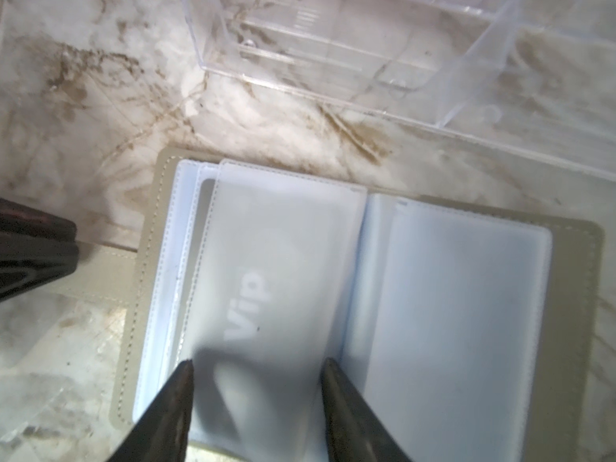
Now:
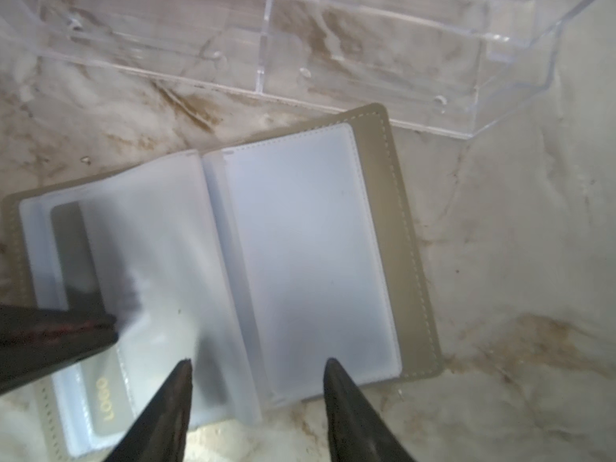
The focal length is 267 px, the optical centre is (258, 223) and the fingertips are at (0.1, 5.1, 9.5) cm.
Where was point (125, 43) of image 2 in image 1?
[295, 63]
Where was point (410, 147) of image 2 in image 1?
[614, 204]
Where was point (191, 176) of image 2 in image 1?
[347, 210]
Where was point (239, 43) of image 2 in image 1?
[418, 70]
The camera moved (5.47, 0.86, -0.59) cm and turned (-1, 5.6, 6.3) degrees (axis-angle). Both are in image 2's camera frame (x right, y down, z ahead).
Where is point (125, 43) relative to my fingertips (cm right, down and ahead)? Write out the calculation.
Same point in image 1: (295, 63)
Lens distortion: small
With the camera's turn undone = (295, 63) rotated by (1, -5.6, -6.3) degrees = (251, 56)
Disparity in x = 251 - 125 = 126 px
Pixels from centre = 251 - 258 = -7 px
Depth = (focal length * move right - pixels from centre * move ahead) / disparity = (267 * 5.47 - (-7) * (-0.59)) / 126 = (1460.49 - 4.13) / 126 = 1456.36 / 126 = 11.6 cm
Right of the camera ~ -5.8 cm
Down from the camera ~ -7.3 cm
From the fingertips = (right, down, depth) - fingertips = (-5.8, -7.3, 11.6) - (0.1, 5.1, 9.5) = (-5.9, -12.4, 2.1) cm
Would the fingertips close on that exact spot? no
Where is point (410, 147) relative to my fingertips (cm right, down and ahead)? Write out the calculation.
Same point in image 1: (614, 204)
Lens distortion: small
With the camera's turn undone = (614, 204) rotated by (1, -5.6, -6.3) degrees = (547, 168)
Disparity in x = 547 - 410 = 137 px
Pixels from centre = 547 - 258 = 289 px
Depth = (focal length * move right - pixels from centre * move ahead) / disparity = (267 * 5.47 - 289 * (-0.59)) / 137 = (1460.49 - (-170.51)) / 137 = 1631 / 137 = 11.9 cm
Right of the camera ~ 6.8 cm
Down from the camera ~ -3.1 cm
From the fingertips = (right, down, depth) - fingertips = (6.8, -3.1, 11.9) - (0.1, 5.1, 9.5) = (6.7, -8.2, 2.4) cm
Would the fingertips close on that exact spot? no
